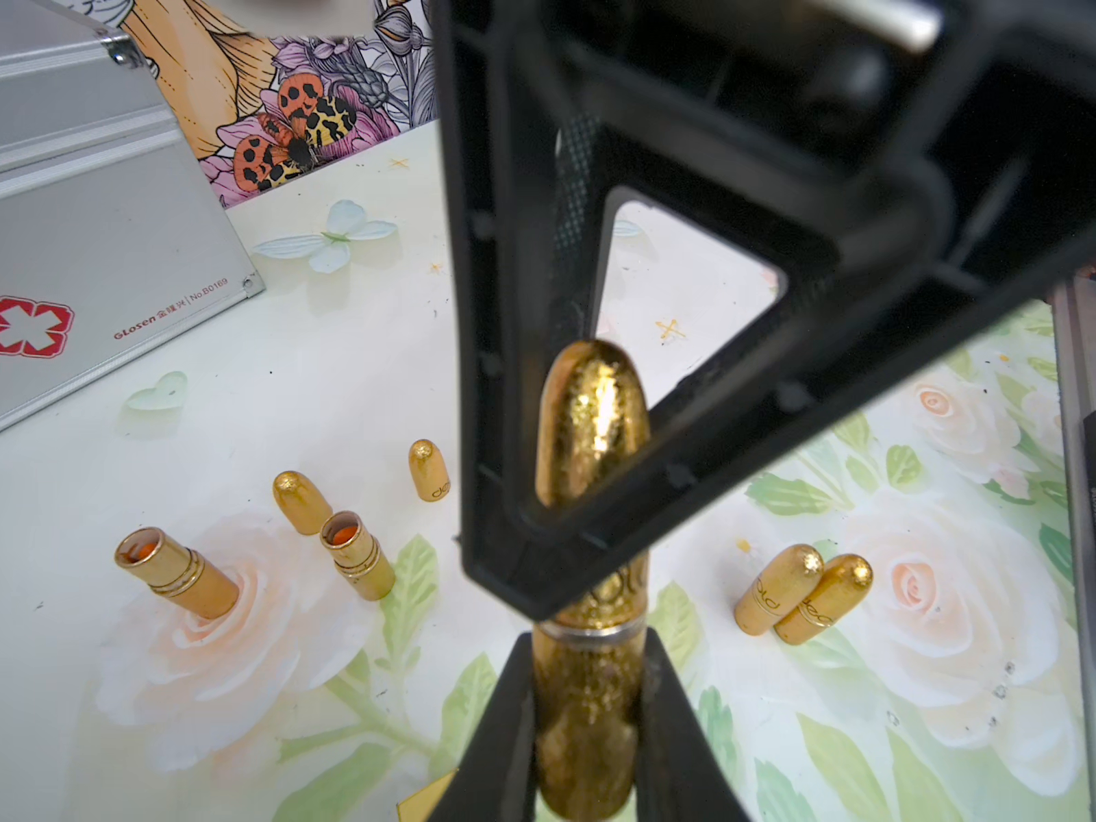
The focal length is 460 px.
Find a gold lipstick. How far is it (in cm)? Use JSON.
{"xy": [587, 683], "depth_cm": 7.8}
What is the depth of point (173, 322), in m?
0.337
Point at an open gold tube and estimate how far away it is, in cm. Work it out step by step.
Pixel: (175, 573)
Edges: (123, 540), (233, 607)
Size in pixels = √((233 − 123)² + (607 − 540)²) = 129 px
True size ≈ 5.9 cm
Depth = focal length × true size ÷ size in pixels = 460 × 5.9 ÷ 129 = 21.0 cm
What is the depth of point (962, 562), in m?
0.276
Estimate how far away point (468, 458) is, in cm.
7.0
